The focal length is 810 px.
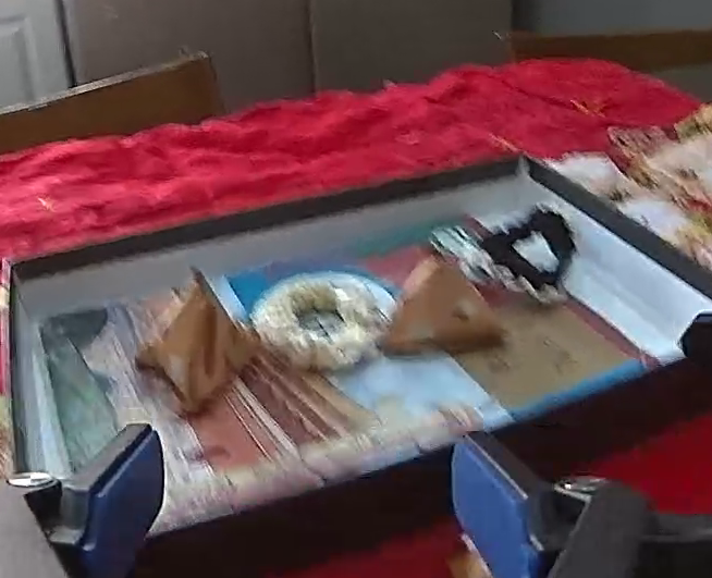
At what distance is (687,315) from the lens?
0.384m

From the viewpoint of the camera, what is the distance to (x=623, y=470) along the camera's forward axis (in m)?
0.313

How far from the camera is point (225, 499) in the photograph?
0.304 m

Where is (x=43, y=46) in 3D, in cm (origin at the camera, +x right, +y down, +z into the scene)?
(-69.5, -53.7, 165.2)

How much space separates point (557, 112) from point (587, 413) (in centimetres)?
42.4

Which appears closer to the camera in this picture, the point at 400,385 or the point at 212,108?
the point at 400,385

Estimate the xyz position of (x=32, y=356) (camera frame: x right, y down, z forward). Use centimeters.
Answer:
(-15.8, 3.4, 37.5)

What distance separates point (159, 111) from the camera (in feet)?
2.682

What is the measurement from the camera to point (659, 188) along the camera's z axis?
54.2 cm

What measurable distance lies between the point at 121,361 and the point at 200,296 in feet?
0.216

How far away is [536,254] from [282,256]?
14.3 centimetres

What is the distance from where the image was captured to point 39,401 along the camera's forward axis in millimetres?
349

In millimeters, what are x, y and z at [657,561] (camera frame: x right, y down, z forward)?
(37, 34, 91)

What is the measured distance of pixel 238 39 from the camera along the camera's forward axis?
1465 millimetres

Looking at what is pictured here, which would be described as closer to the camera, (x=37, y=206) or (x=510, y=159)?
(x=510, y=159)

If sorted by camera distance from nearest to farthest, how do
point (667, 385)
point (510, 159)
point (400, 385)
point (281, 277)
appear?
1. point (667, 385)
2. point (400, 385)
3. point (281, 277)
4. point (510, 159)

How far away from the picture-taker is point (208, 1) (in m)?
1.413

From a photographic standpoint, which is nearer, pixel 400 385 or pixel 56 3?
pixel 400 385

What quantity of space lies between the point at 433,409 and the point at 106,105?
58.7cm

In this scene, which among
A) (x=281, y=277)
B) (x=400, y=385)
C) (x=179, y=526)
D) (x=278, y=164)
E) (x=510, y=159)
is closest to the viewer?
(x=179, y=526)

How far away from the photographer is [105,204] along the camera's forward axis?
0.538 m

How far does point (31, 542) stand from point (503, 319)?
13.33 inches

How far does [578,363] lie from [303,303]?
138 millimetres
